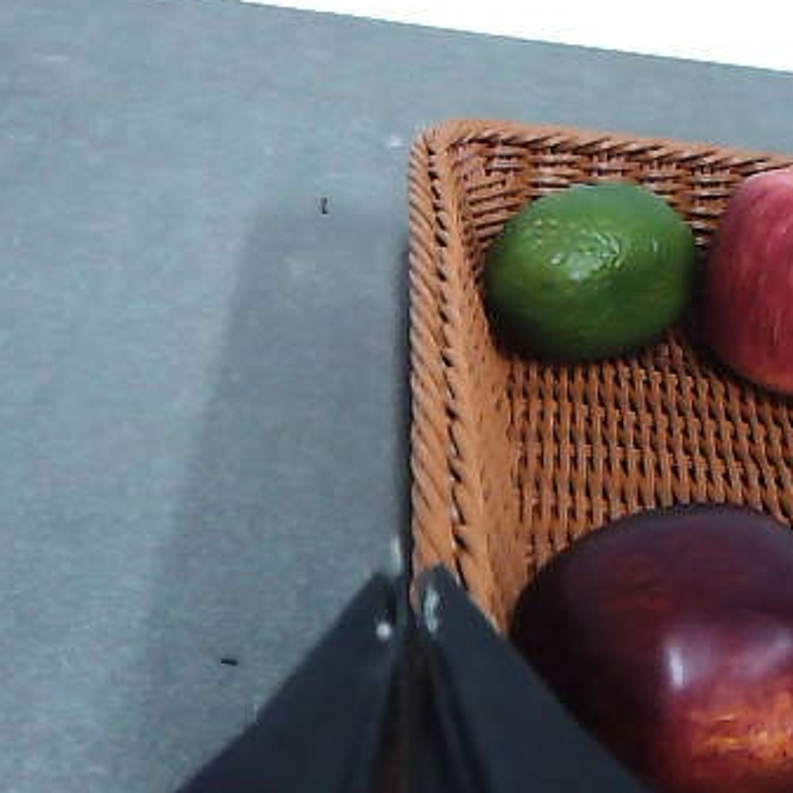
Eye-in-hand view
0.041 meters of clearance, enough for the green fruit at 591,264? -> Nope.
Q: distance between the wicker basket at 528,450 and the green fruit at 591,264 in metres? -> 0.062
